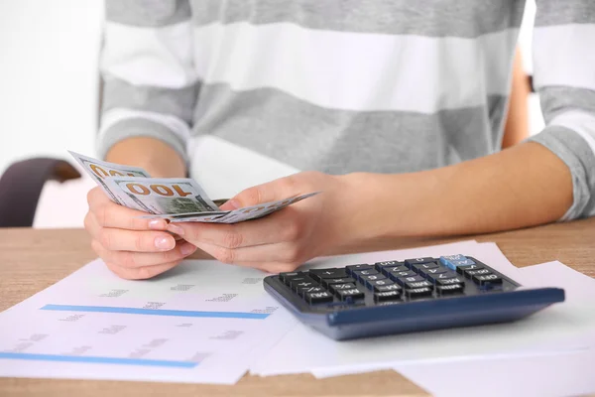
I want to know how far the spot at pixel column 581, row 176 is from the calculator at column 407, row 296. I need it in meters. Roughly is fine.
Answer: 0.34
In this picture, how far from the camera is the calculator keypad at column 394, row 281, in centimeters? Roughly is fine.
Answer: 68
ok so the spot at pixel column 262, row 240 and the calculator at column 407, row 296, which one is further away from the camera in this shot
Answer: spot at pixel column 262, row 240
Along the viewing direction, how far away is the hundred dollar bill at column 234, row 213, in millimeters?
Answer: 730
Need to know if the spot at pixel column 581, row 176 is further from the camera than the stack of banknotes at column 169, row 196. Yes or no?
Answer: Yes.
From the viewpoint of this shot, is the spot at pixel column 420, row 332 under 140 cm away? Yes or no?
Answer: Yes.
